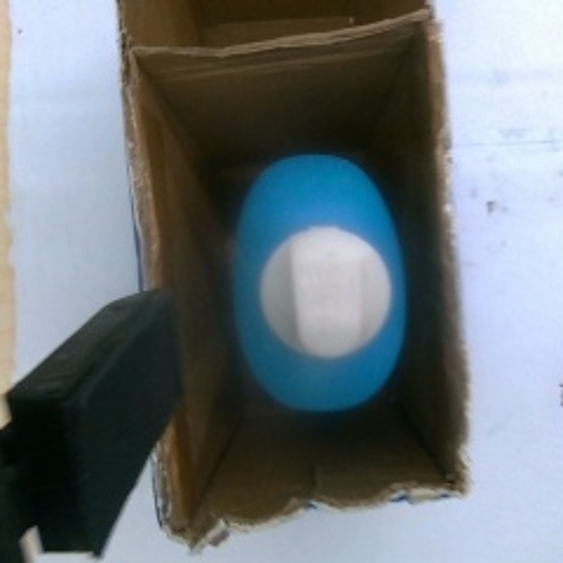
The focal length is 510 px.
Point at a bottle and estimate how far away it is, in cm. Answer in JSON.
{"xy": [322, 287], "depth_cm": 12.2}
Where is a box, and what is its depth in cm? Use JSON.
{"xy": [177, 235], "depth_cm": 18.8}
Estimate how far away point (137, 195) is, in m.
0.16
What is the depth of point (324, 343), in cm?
12.0
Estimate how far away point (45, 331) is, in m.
0.33
